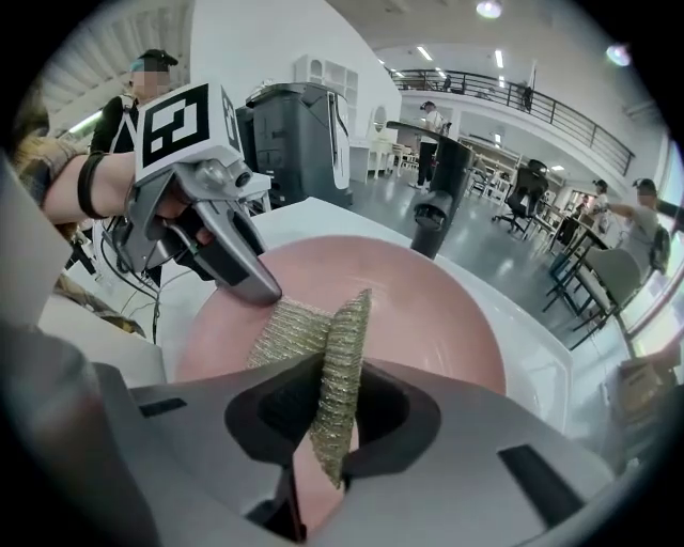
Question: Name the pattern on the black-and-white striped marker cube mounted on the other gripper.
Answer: It isn't striped; it has a blocky square marker pattern.

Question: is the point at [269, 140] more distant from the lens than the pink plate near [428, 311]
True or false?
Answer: True.

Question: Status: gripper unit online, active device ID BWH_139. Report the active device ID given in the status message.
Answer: The active device ID is BWH_139.

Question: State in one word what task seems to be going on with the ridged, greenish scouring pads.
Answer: Grasping

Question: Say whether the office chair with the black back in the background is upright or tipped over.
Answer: The black office chair is upright.

